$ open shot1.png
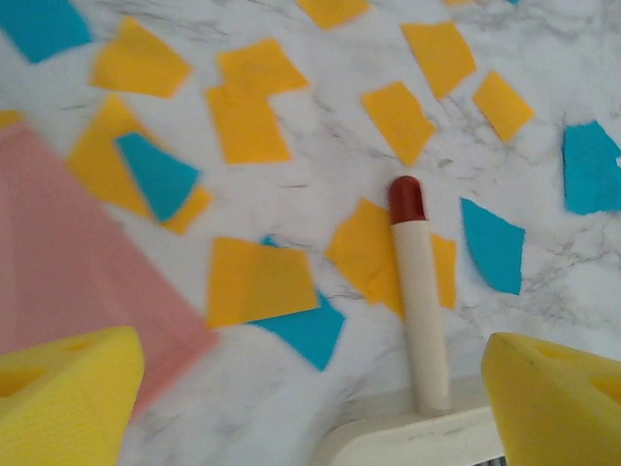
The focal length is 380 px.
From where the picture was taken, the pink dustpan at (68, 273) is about 18.6 cm away.
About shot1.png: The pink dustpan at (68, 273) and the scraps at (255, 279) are 9.4 cm apart.
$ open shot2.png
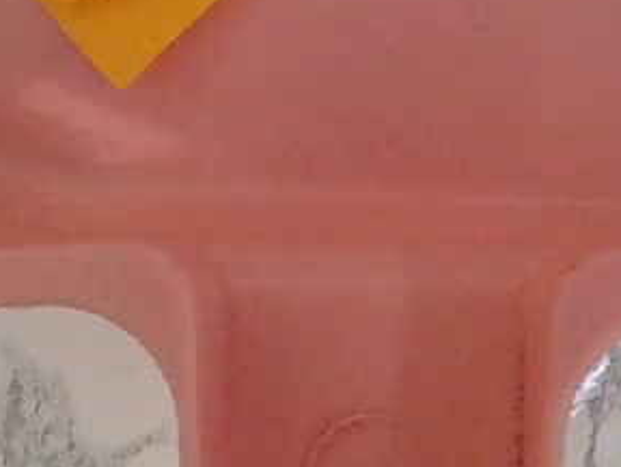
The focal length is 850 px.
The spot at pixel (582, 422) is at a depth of 12.1 cm.
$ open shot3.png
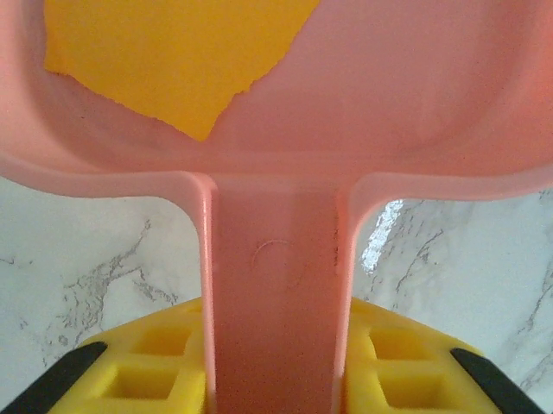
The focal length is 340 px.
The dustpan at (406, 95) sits 9.1 cm from the camera.
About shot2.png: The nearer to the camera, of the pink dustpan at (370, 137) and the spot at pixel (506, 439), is the spot at pixel (506, 439).
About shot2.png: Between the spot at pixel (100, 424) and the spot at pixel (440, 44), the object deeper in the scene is the spot at pixel (100, 424).
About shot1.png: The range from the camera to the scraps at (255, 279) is 21.7 cm.
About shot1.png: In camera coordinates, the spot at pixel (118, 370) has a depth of 8.5 cm.
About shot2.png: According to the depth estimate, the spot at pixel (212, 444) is 5.5 cm from the camera.
